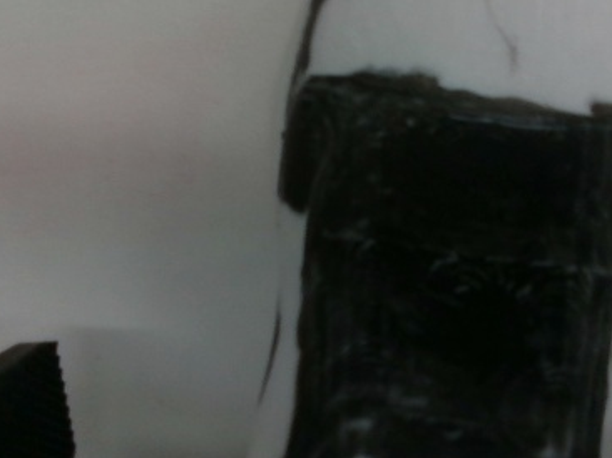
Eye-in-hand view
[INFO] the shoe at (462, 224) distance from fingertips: 47 mm
